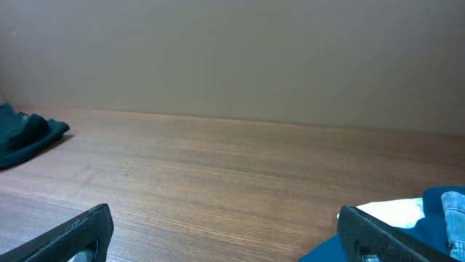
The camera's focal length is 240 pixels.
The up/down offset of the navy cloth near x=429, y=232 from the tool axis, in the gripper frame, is 15 cm down.
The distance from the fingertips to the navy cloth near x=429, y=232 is 30 cm.
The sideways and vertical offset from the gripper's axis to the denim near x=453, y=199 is 28 cm to the right and 13 cm down.
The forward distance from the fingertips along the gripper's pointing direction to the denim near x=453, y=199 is 16 cm.
